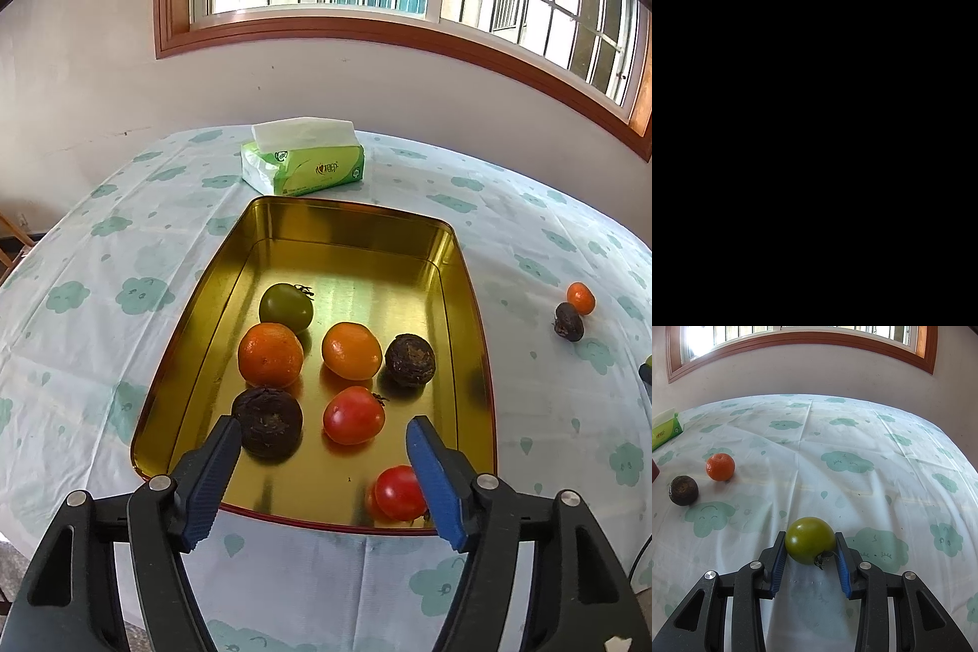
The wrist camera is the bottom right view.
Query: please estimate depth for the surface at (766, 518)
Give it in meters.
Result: 0.139 meters
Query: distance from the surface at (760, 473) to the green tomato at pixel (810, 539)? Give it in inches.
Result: 4.7 inches
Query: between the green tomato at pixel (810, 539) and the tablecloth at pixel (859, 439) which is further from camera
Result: the tablecloth
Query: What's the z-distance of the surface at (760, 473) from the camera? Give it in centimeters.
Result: 18.1 centimeters
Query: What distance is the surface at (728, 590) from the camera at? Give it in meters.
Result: 0.058 meters
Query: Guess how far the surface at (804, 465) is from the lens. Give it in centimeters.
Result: 19.0 centimeters
